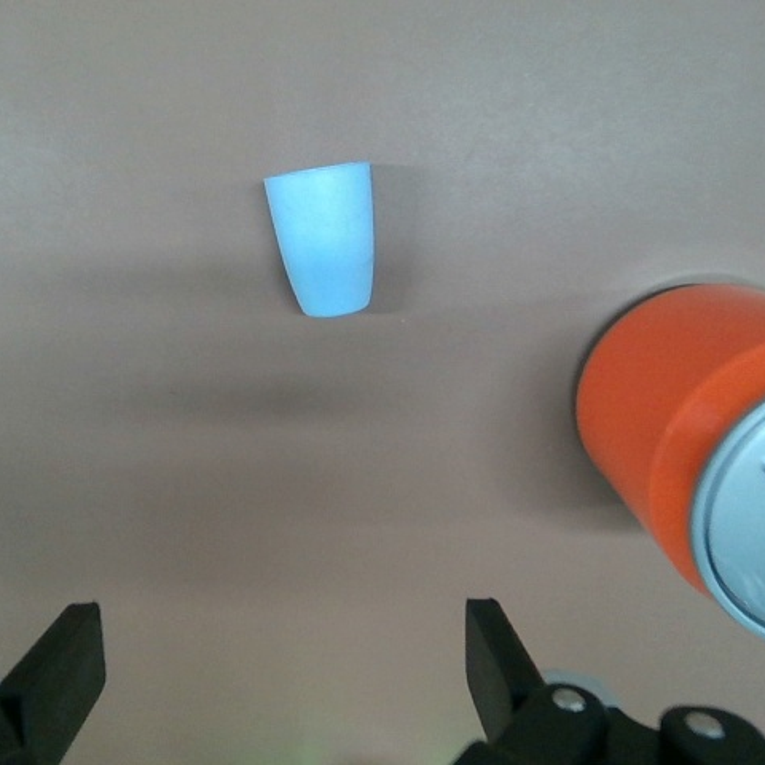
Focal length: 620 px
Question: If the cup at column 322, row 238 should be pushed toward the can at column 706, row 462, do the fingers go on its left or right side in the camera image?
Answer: Left.

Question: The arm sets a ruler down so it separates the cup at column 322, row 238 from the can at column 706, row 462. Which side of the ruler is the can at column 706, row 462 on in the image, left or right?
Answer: Right.

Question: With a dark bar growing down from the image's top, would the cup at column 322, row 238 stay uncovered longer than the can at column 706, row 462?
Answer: No.

